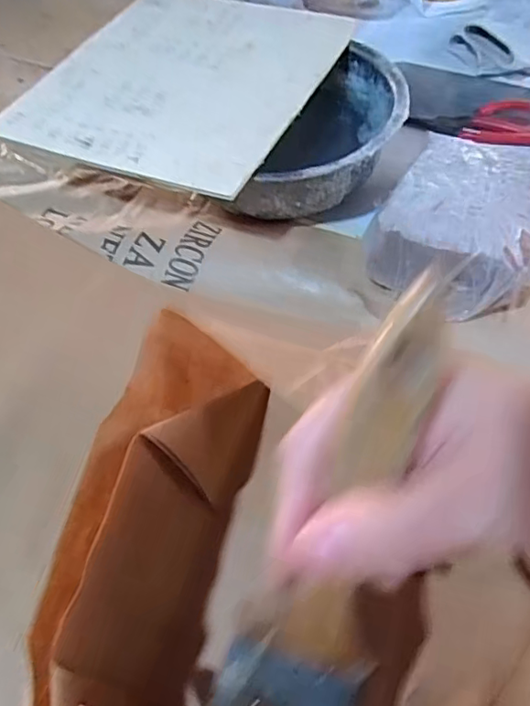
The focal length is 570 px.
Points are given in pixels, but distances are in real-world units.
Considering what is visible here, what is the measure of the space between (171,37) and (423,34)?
0.347 m

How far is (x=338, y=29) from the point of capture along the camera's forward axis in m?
0.572

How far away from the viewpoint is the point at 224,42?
0.556m

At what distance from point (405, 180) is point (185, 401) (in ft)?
0.918

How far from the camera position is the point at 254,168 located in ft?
1.416

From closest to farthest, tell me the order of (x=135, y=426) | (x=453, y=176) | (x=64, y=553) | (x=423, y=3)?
(x=64, y=553) → (x=135, y=426) → (x=453, y=176) → (x=423, y=3)

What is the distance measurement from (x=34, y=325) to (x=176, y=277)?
0.473 ft

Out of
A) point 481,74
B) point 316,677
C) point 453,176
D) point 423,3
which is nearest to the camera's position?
point 316,677

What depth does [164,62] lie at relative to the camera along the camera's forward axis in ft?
1.767

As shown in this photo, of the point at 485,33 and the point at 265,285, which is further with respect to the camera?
the point at 485,33

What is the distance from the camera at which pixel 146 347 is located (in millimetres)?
264

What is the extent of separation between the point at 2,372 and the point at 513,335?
35.7cm

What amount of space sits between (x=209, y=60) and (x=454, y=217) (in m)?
0.283

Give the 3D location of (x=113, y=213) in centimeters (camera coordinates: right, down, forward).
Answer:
(-14.0, -12.9, 53.4)

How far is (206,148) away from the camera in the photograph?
45.5 centimetres

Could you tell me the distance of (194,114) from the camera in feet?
1.605

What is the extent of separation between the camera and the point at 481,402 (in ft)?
0.537

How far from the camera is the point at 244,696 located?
0.176 metres

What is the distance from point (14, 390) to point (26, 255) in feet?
0.346

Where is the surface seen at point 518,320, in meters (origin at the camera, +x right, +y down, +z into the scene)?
(0.196, -0.025, 0.433)

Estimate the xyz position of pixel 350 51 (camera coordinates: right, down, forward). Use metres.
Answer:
(0.083, -0.292, 0.555)

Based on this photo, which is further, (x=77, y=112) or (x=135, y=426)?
(x=77, y=112)
